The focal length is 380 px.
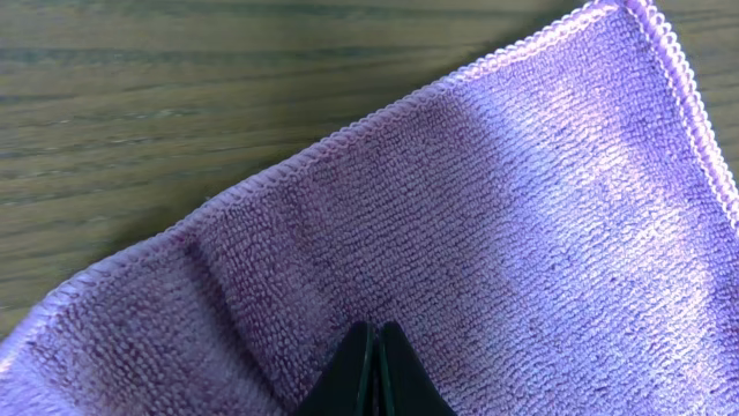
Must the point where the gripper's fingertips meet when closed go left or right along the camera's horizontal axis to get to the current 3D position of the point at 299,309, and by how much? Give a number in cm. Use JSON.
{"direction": "left", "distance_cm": 1.9}

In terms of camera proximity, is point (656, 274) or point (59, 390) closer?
point (59, 390)

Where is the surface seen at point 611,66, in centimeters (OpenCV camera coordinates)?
(7.8, -4.6, 12.1)

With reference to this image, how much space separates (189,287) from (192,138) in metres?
0.04

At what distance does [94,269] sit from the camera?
9.1 centimetres

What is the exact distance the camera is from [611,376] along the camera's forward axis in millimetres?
113

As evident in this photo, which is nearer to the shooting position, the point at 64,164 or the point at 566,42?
the point at 64,164

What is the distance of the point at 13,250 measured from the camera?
0.294 feet

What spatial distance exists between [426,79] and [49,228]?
106 mm

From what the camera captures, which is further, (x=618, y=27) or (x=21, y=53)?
(x=618, y=27)

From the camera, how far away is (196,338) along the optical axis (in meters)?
0.10

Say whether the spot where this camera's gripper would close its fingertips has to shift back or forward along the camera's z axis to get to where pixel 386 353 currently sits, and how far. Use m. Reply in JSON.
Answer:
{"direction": "back", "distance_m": 0.021}

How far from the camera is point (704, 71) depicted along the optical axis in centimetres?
12.3

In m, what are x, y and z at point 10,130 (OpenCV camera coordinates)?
(-0.089, -0.020, 0.092)

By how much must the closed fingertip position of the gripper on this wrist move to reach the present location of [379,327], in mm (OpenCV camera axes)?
(3, -1, 9)

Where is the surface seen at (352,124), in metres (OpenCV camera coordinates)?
(-0.005, -0.024, 0.104)

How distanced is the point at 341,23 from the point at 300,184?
4.7cm

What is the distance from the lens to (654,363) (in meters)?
0.12

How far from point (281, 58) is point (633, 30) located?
0.12m

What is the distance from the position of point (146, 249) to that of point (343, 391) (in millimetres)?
65

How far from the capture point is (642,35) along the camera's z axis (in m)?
0.12

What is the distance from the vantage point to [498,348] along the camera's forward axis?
0.11 metres

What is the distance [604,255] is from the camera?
11.6 centimetres

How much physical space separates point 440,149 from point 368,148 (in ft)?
0.07

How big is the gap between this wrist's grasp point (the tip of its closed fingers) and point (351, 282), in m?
0.02
